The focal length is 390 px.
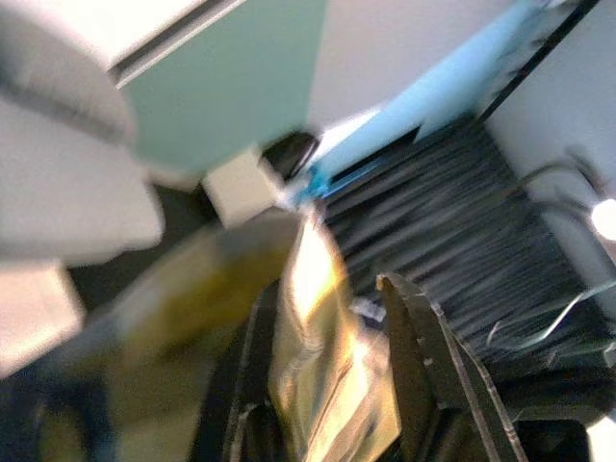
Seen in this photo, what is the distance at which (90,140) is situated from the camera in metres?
0.96

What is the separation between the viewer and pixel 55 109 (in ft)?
2.75

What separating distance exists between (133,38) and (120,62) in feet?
0.28

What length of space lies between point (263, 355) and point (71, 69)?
3.580ft

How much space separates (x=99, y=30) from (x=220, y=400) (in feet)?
3.87

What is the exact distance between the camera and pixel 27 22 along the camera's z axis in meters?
0.87

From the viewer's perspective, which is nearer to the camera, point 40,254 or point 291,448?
point 291,448

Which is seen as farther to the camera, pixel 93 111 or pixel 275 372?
pixel 93 111

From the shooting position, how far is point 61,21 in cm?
92.2

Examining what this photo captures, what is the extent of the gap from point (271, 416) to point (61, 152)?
99.7 centimetres

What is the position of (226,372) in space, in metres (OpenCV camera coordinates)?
(-0.015, 0.027, 0.074)

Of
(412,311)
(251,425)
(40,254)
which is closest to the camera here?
(251,425)

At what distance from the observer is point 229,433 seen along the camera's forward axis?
0.209 feet

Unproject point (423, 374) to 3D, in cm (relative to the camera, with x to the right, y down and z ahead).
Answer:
(2.2, 2.9, 7.5)

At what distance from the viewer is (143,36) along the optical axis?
1.08m

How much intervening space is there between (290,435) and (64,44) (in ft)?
3.81

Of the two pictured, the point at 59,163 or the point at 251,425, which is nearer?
the point at 251,425

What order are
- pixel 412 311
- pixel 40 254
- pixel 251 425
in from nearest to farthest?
pixel 251 425 → pixel 412 311 → pixel 40 254

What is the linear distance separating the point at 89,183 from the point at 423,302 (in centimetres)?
98.8

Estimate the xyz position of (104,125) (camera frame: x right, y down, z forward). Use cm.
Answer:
(-49.8, -25.0, 95.5)

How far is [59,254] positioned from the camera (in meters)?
0.81

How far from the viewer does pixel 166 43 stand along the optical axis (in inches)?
45.16

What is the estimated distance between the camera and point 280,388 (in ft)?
0.24
